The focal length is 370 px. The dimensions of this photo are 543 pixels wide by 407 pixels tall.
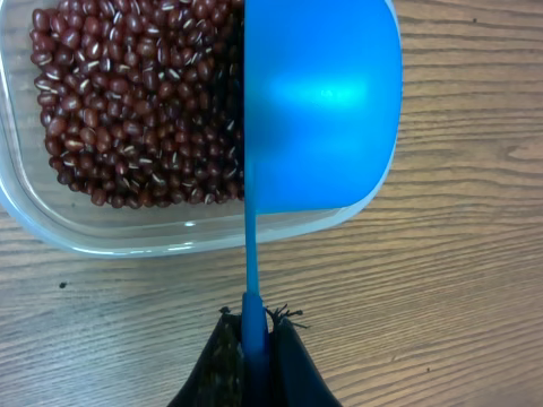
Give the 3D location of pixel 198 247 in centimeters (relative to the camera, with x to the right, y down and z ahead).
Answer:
(-3.0, 1.8, 15.2)

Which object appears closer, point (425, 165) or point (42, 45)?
point (42, 45)

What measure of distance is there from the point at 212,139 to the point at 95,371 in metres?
0.165

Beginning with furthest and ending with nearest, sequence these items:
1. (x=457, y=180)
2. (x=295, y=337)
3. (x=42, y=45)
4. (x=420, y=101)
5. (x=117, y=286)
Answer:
1. (x=457, y=180)
2. (x=420, y=101)
3. (x=117, y=286)
4. (x=42, y=45)
5. (x=295, y=337)

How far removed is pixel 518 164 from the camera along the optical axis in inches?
11.94

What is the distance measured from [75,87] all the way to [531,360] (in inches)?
18.14

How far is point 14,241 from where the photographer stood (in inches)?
7.46

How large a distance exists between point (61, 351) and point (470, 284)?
1.025 ft

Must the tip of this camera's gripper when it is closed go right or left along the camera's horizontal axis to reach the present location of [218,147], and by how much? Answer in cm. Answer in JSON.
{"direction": "left", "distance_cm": 2.2}

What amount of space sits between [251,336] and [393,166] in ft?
0.697

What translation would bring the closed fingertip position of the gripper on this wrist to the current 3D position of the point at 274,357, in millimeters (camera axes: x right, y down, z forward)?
(2, -4, -22)

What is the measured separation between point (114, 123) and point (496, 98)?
272mm

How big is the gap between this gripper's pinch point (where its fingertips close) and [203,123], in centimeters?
9.9

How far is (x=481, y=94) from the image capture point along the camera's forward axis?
27.3 cm

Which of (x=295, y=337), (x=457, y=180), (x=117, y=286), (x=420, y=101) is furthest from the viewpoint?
(x=457, y=180)

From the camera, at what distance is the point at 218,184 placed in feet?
0.556

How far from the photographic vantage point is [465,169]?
284 mm

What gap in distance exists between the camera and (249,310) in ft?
0.266

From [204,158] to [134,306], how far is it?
11.3 centimetres

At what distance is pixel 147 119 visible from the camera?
0.151 m

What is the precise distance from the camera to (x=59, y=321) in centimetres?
20.7

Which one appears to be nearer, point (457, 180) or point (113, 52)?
point (113, 52)

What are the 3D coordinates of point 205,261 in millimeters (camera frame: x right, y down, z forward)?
(-41, 36, 229)

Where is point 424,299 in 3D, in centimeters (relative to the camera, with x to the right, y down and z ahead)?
(12.6, 7.8, 30.2)

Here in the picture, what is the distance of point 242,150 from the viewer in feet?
0.541

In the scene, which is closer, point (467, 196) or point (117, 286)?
point (117, 286)

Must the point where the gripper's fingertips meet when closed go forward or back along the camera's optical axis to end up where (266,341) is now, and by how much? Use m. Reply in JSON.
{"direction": "back", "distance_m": 0.019}
